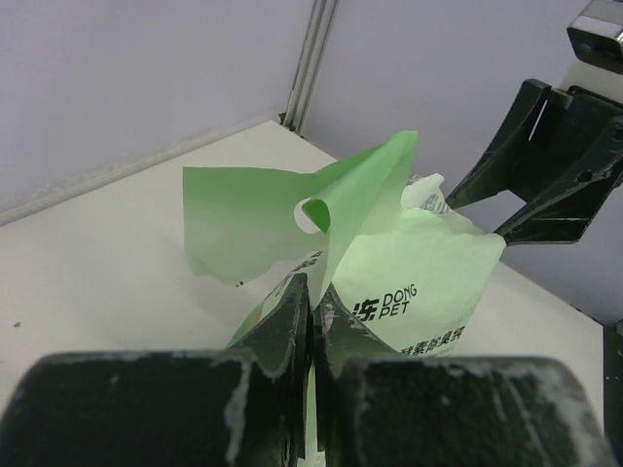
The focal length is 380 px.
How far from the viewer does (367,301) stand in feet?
0.563

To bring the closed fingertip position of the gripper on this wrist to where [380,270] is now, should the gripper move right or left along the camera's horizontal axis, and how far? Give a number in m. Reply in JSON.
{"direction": "right", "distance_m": 0.032}

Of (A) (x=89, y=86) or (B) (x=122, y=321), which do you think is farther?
(A) (x=89, y=86)

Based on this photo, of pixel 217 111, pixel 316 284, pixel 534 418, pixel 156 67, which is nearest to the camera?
pixel 534 418

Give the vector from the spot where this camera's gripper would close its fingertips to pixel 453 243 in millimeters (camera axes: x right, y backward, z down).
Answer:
(80, -68, -13)

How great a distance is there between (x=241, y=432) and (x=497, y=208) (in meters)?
0.743

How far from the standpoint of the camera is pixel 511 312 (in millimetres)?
570

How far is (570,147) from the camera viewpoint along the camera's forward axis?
0.297 meters

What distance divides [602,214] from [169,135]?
695 mm

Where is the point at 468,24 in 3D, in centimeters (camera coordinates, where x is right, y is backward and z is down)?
(23.6, -58.8, -32.5)

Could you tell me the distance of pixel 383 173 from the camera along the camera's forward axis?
0.509 feet

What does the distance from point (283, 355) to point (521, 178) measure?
33.6 cm

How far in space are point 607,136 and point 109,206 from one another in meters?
0.526

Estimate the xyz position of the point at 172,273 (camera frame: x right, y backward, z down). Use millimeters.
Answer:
(-170, -446, 48)

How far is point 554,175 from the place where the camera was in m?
0.314

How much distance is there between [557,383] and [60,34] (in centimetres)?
48.3

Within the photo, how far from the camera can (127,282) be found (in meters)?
0.421

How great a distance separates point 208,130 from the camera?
64.0cm

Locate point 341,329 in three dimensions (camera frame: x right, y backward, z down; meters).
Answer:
(0.006, -0.091, 0.023)

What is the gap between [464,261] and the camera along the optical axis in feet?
0.742

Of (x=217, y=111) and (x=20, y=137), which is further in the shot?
(x=217, y=111)

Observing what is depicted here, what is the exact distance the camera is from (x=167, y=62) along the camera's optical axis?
49.4cm

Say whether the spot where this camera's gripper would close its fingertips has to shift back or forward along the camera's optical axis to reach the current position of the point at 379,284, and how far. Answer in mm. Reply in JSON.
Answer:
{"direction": "forward", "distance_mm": 27}

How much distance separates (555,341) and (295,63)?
65.5 centimetres

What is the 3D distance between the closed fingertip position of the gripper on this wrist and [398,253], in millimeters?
58

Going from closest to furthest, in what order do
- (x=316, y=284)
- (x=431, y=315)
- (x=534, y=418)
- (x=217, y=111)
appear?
(x=534, y=418) < (x=316, y=284) < (x=431, y=315) < (x=217, y=111)

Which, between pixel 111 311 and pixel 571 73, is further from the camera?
pixel 111 311
